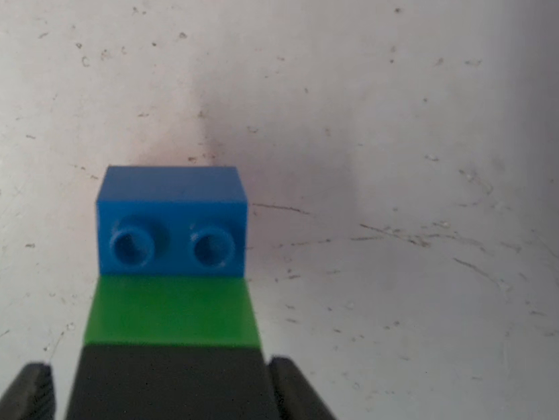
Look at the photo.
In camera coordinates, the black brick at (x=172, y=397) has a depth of 73 millimetres.
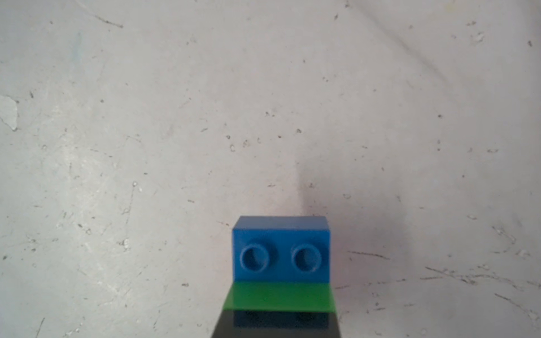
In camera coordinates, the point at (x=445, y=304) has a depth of 179 millimetres.
